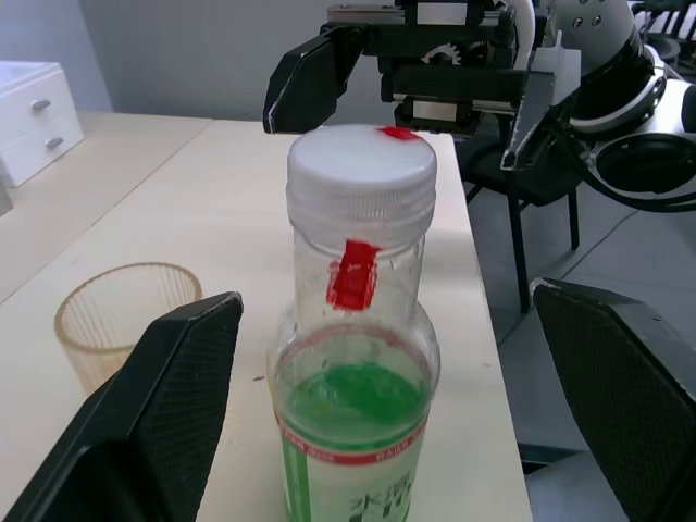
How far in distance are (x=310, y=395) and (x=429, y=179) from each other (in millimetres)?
79

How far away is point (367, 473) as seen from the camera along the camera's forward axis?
0.493ft

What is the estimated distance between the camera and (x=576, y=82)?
0.532ft

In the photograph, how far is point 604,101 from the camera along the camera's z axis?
275 mm

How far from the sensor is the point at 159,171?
54.1cm

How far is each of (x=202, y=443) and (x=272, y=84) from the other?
0.116 meters

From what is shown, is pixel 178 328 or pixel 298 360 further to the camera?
pixel 298 360

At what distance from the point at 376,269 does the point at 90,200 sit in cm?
47.4

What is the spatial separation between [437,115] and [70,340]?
192mm

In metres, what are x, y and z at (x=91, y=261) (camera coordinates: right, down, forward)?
(-0.234, 0.002, 0.392)

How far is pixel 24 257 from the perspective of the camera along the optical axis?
1.283ft

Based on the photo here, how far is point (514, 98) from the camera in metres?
0.169

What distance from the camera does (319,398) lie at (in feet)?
0.456

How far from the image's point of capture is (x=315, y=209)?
103 mm

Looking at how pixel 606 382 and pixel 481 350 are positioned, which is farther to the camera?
pixel 481 350

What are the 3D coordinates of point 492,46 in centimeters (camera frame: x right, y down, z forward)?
(5.8, -8.4, 16.8)
